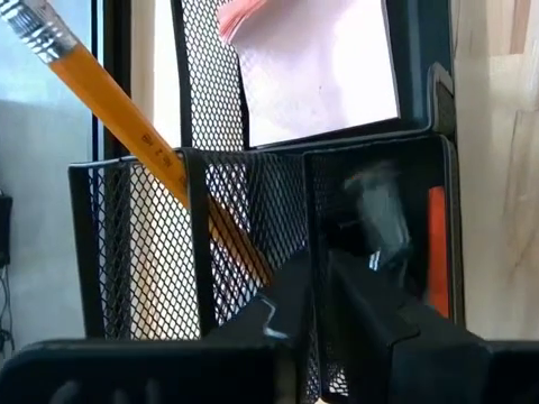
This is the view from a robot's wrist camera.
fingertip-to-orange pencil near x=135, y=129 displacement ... 2 inches left, 2 inches up, 1 inch back
